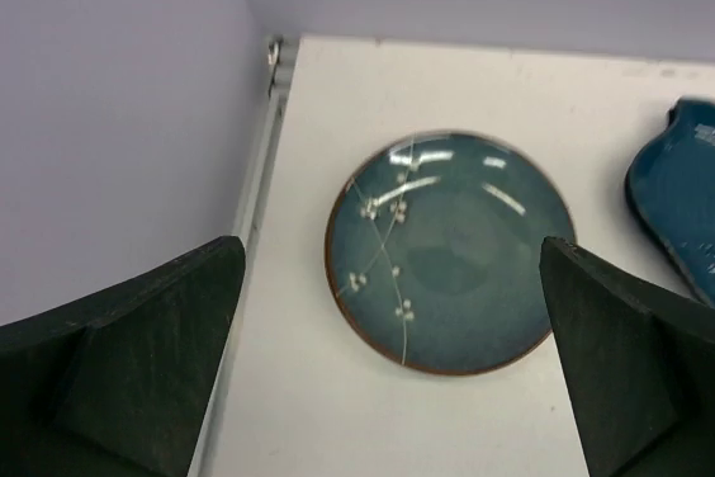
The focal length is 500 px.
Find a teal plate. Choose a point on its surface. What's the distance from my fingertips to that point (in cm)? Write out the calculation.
Where the fingertips would meet: pixel (389, 247), depth ~ 14.9 cm
Teal plate: pixel (438, 227), depth ~ 45.1 cm
Forward = object depth - fingertip depth = 45.1 - 14.9 = 30.2 cm
Right of the fingertips ~ 3.2 cm
Down from the fingertips ~ 1.5 cm
Straight-line distance = sqrt(forward**2 + right**2 + down**2) = sqrt(30.2**2 + 3.2**2 + 1.5**2) = 30.4 cm
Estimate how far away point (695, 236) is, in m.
0.436
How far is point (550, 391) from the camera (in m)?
0.426
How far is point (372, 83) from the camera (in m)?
0.548
